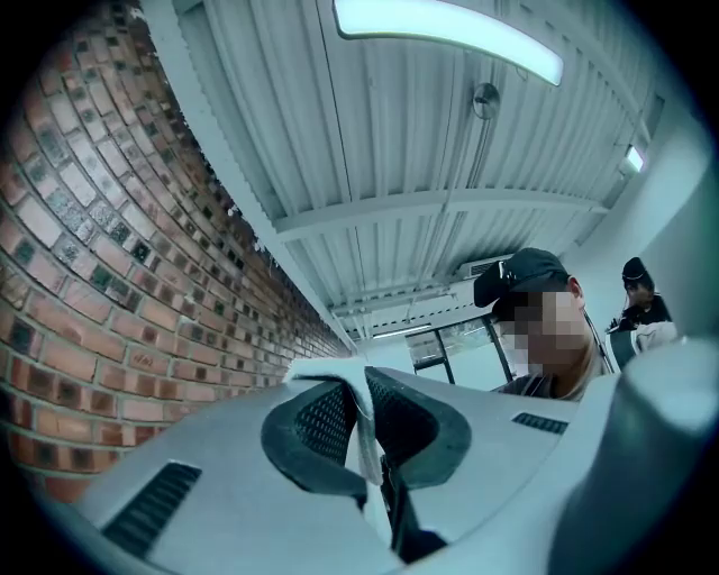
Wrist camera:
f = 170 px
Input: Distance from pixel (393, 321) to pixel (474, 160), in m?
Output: 3.44
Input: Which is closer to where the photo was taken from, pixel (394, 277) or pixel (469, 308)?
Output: pixel (394, 277)
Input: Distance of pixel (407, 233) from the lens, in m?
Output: 1.67
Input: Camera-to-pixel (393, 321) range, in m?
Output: 3.93
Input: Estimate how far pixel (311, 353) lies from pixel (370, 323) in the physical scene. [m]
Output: 2.22
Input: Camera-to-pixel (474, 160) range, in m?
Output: 1.04
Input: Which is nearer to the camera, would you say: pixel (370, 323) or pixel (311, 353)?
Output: pixel (311, 353)
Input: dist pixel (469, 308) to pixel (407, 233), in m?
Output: 3.63
